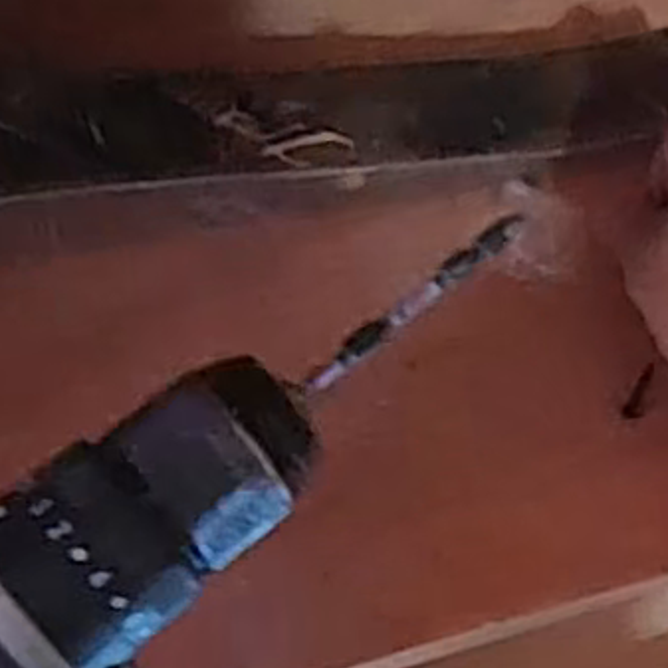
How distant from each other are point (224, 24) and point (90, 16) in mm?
53

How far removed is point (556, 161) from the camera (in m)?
0.499

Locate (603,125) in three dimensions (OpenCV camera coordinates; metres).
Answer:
(0.101, -0.078, 0.497)

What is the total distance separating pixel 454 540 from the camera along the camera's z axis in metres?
0.447

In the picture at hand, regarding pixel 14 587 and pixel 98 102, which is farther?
pixel 98 102

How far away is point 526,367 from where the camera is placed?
45.9cm

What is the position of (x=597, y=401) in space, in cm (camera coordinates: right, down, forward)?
(9.2, 2.3, 45.4)

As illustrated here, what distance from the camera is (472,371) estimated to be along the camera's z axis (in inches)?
18.10

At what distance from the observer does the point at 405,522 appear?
0.447 metres

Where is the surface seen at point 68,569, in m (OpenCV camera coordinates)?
(-0.060, 0.053, 0.293)

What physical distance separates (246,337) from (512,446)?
108mm

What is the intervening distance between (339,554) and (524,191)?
0.153m

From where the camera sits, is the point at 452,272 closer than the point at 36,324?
Yes

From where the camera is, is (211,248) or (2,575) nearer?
(2,575)

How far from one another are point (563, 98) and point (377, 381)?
13.2 centimetres

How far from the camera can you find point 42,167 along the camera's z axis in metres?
0.482

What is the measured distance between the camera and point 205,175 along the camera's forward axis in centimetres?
48.9

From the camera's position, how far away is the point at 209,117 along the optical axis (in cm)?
49.0

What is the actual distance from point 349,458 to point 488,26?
20.9cm

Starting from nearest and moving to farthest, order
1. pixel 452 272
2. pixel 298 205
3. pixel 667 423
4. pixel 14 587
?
pixel 14 587
pixel 452 272
pixel 667 423
pixel 298 205

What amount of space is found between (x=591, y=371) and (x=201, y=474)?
18.8cm

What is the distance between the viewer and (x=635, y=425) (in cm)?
45.0

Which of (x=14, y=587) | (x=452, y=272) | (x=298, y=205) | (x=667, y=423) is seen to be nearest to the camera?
(x=14, y=587)
